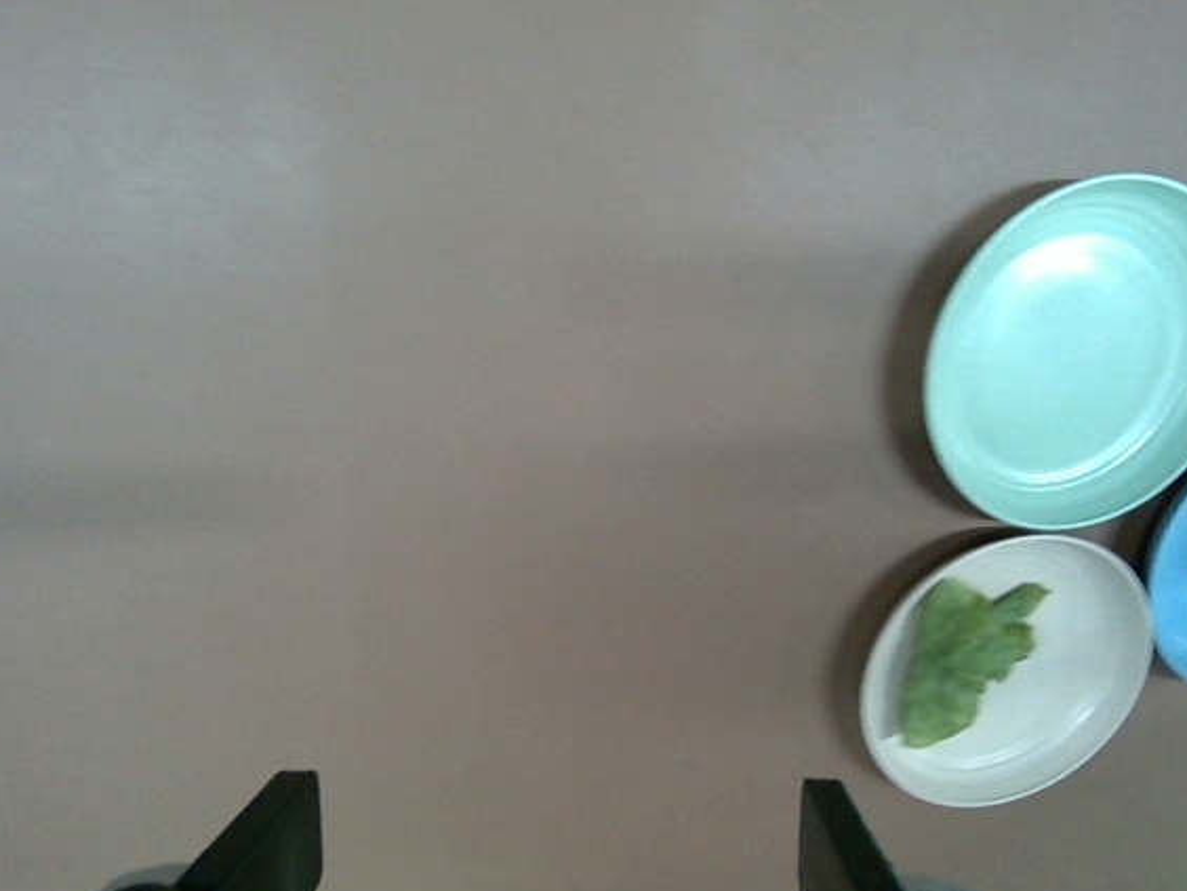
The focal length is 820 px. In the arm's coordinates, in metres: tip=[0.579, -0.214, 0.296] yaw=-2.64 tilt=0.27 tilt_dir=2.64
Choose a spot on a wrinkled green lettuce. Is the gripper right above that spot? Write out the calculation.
Wrinkled green lettuce: pixel (973, 637)
Where the gripper would land: (513, 458)
Gap right in the picture ≈ 0.268 m
Gap up in the picture ≈ -0.117 m
Picture right, in the arm's axes = (cos(yaw), sin(yaw)) = (cos(-2.64), sin(-2.64)) = (-0.877, -0.481)
Picture up, in the arm's axes = (-sin(yaw), cos(yaw)) = (0.481, -0.877)
Move = gap right × picture right + gap up × picture up = 0.268 × (-0.877, -0.481) + (-0.117) × (0.481, -0.877) = (-0.291, -0.026) m
New position = tip + move = (0.579, -0.214) + (-0.291, -0.026) = (0.288, -0.240) m
Distance to move = √((-0.291)² + (-0.026)²) = 0.292 m
Lined up (within 0.02 m)? 0.292 ≥ 0.02, so no
